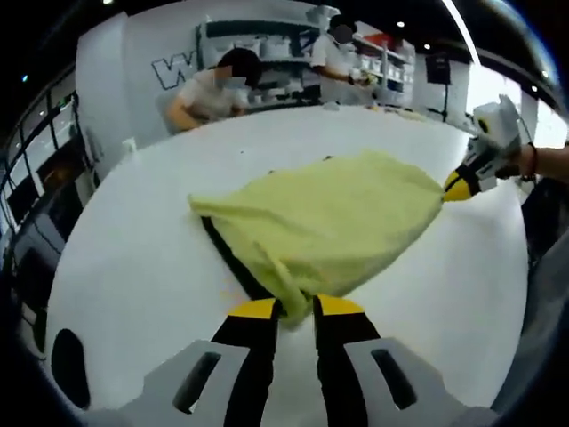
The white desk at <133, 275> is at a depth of 15.6 cm.
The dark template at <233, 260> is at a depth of 17.8 cm.
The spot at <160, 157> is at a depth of 48.3 cm.
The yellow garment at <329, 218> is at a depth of 20.7 cm.
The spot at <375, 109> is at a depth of 109.3 cm.
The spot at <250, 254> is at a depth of 16.1 cm.
